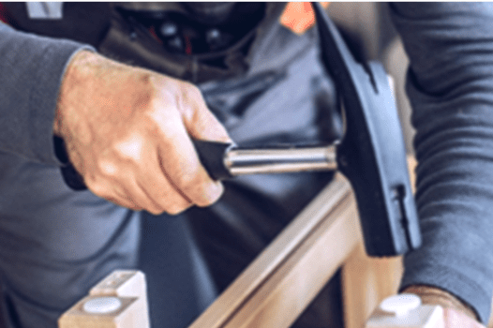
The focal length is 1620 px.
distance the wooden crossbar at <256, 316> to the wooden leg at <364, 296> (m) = 0.40
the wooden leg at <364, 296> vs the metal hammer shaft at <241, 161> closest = metal hammer shaft
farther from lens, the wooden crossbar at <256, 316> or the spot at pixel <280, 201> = spot at pixel <280, 201>
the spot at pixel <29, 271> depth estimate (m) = 1.43
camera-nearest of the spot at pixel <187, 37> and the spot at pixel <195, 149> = spot at pixel <195, 149>
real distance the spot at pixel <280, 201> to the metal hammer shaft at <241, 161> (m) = 0.50
